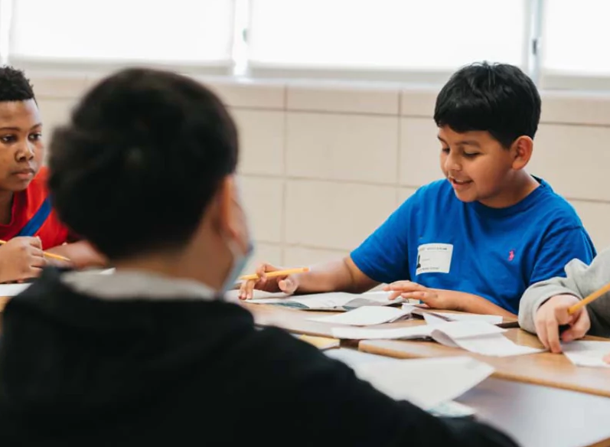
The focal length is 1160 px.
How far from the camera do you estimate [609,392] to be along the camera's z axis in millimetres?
1805

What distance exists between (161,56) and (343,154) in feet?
3.99

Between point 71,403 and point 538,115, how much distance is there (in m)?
1.94

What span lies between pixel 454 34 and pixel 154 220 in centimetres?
349

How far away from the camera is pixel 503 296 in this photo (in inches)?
110

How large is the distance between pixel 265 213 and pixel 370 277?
6.00ft

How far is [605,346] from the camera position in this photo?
2188mm

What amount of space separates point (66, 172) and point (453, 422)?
64 centimetres

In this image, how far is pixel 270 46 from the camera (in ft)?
16.7

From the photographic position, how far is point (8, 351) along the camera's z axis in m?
1.27

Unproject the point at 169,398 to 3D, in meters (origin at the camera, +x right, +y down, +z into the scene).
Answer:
(-0.14, 0.18, 1.19)

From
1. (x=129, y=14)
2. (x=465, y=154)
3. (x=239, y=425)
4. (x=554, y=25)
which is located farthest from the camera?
(x=129, y=14)

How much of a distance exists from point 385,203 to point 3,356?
3.35m

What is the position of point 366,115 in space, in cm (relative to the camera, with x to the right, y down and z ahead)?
(24, -42, 456)

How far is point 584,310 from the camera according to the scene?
7.45 feet

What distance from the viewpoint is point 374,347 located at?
2.17m

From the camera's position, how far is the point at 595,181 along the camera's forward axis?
3.97 metres

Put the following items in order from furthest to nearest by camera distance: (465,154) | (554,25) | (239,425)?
(554,25) > (465,154) > (239,425)

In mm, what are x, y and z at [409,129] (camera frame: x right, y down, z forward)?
(403, -360, 4458)

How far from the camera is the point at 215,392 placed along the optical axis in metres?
1.19

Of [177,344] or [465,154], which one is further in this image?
[465,154]

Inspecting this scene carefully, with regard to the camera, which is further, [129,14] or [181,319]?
[129,14]

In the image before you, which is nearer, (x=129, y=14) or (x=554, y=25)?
(x=554, y=25)
